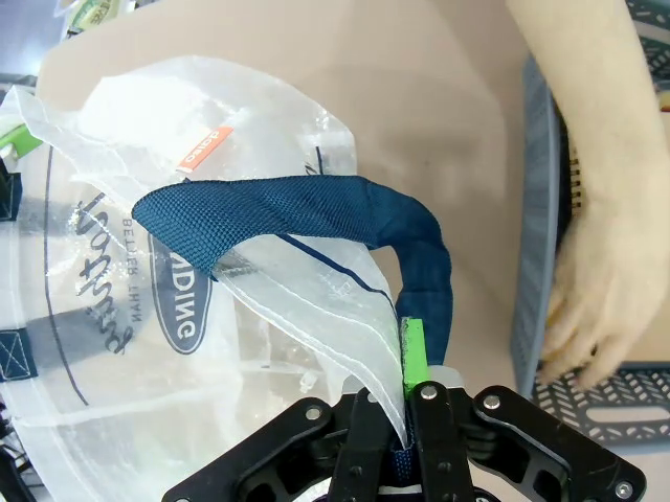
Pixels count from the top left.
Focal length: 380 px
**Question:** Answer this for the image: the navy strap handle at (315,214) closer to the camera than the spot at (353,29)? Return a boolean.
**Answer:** true

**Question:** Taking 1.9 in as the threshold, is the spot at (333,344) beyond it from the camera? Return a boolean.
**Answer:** true

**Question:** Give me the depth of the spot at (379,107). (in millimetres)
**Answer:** 255

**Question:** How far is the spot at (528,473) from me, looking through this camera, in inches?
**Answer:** 3

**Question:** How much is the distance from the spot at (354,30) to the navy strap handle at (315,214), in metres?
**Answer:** 0.20

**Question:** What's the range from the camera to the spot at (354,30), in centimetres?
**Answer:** 25

